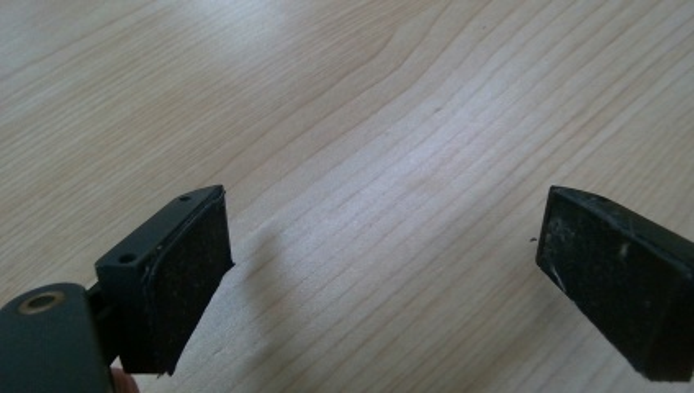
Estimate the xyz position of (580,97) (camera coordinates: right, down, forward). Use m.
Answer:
(0.079, -0.034, 0.119)

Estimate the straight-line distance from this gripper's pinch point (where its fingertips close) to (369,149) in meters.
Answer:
0.019

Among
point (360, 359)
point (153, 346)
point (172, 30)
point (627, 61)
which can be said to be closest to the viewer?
point (153, 346)

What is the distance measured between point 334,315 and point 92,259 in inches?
3.20

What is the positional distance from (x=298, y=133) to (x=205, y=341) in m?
0.072

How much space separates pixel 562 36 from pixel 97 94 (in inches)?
6.93

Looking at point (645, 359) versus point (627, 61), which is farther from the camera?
point (627, 61)

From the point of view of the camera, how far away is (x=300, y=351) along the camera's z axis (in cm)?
10.1

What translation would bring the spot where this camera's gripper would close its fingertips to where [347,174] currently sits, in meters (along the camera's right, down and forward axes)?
(-0.010, -0.009, 0.005)

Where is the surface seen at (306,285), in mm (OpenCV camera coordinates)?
(-12, 27, 106)

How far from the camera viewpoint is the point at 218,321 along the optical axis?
10.5 centimetres

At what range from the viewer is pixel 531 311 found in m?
0.099

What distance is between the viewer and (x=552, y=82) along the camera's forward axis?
122mm

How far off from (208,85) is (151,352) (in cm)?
10.0

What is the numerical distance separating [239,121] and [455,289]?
0.091 m

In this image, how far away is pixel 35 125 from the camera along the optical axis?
13.4 cm

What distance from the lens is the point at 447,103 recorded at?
12.2cm

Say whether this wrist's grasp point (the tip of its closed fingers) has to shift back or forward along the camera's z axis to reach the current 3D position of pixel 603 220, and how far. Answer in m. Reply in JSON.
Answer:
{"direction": "back", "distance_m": 0.040}

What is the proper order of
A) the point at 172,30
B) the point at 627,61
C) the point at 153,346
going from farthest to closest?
the point at 172,30 > the point at 627,61 > the point at 153,346

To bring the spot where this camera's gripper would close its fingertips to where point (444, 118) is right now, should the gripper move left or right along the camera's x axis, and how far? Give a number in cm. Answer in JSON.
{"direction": "right", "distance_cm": 2.3}

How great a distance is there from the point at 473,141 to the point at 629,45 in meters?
0.068

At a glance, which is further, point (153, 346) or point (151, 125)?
point (151, 125)

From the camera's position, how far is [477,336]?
9.8cm

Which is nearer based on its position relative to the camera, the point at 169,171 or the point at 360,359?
the point at 360,359

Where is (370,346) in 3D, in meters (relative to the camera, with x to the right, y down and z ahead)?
(0.007, 0.042, 0.099)

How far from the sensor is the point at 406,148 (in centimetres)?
11.8

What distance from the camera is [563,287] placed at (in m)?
0.086
